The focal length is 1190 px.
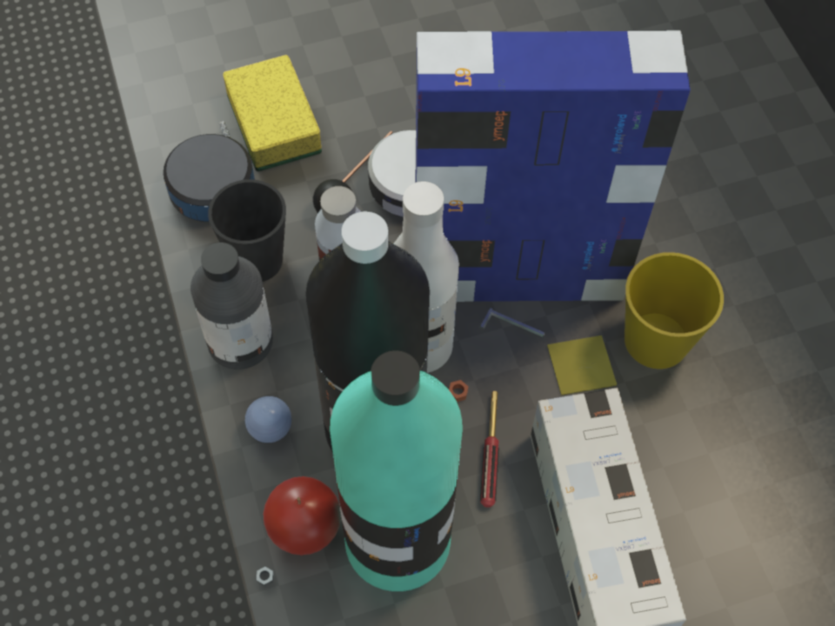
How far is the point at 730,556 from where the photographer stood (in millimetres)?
992

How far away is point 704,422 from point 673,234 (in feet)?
0.649

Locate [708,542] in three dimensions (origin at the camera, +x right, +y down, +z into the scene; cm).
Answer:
(24.3, 19.2, 99.8)

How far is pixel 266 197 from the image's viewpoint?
1085 millimetres

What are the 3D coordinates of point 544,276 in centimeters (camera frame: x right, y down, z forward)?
(11.4, -3.3, 107.2)

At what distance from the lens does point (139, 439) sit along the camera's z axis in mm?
1823

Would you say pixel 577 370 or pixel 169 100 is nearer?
pixel 577 370

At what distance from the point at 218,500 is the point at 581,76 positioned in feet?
3.623

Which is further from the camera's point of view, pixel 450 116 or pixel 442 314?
pixel 442 314

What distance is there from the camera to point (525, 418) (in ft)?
3.453

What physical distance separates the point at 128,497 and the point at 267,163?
0.789 m

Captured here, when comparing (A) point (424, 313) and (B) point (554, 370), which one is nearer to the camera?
(A) point (424, 313)

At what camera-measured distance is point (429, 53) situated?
0.865 meters

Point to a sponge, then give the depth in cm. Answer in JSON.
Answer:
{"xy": [272, 113], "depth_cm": 117.2}

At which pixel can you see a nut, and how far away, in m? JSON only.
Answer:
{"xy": [460, 386], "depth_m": 1.063}

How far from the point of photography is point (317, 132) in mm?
1163

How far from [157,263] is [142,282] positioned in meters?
0.042

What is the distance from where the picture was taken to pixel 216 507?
1.771m

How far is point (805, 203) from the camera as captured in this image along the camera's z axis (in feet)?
3.836
